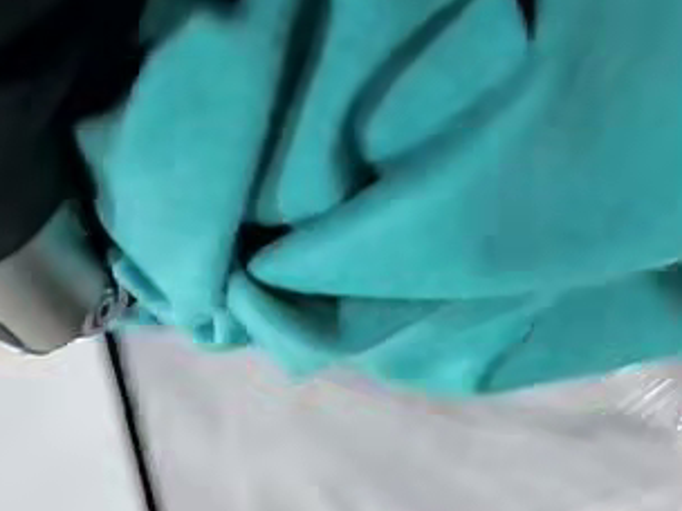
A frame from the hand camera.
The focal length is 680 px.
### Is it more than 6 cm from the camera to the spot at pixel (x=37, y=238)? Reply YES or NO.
YES

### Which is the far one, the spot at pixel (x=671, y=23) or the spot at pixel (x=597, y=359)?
The spot at pixel (x=597, y=359)

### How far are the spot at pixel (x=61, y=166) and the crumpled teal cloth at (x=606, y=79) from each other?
7.2 cm

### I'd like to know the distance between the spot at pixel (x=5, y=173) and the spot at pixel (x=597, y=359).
9.3 cm

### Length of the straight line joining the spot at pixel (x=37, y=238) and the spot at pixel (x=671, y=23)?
8.9 cm

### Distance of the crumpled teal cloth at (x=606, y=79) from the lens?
8.3 cm

